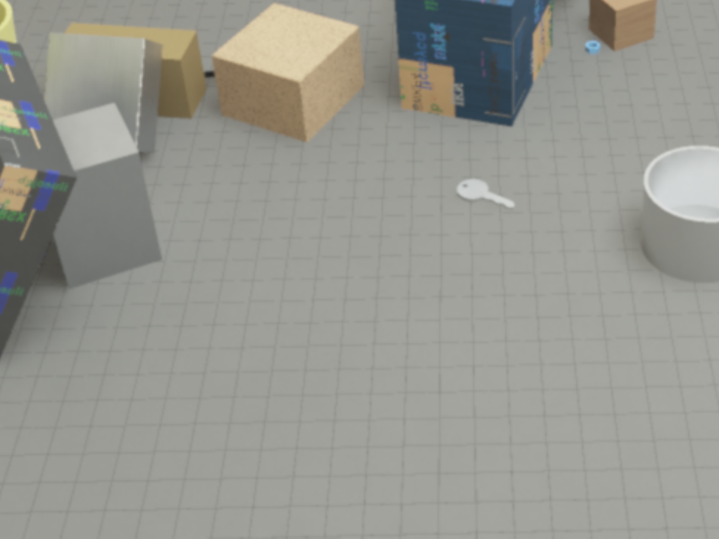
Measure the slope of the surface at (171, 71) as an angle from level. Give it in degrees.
90
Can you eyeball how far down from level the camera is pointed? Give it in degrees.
42
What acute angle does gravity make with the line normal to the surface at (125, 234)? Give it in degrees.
90
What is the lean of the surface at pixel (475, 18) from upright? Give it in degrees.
0
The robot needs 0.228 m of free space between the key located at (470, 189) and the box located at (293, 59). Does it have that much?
nope
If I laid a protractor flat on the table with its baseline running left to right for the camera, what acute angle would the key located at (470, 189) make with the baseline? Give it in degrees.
29
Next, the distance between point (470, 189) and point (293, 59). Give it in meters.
0.155
